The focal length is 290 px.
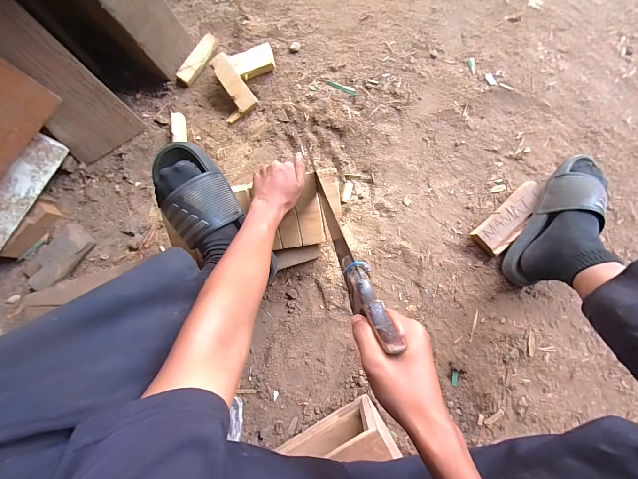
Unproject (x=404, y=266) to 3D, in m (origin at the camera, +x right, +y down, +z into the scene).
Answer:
(0.177, 0.056, 0.595)

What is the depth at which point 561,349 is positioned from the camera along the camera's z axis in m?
0.550

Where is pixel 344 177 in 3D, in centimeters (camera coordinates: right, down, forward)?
(5.5, -13.6, 62.6)

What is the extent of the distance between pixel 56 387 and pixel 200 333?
0.308 feet

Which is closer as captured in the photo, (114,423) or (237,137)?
(114,423)

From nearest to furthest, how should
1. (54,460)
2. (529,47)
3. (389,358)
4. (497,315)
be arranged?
(54,460), (389,358), (497,315), (529,47)

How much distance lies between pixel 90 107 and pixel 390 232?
2.228ft

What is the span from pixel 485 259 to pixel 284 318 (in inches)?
16.85

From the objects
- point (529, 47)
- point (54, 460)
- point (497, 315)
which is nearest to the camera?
point (54, 460)

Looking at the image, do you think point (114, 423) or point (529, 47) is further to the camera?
point (529, 47)

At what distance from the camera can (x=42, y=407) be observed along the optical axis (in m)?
0.181

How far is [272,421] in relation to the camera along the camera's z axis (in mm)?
578

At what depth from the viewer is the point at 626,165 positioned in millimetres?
576

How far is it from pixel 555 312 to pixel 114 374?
70.8cm

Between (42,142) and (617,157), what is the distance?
1.162 meters

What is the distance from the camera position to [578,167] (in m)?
0.528

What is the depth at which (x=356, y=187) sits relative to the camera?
62.2 cm

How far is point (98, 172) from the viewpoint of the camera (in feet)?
2.235

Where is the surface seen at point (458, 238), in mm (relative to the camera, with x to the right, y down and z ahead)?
(288, -2, 593)

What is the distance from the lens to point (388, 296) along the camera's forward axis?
0.595 metres

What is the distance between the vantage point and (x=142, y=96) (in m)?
0.688

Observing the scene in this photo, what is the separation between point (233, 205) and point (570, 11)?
32.89 inches
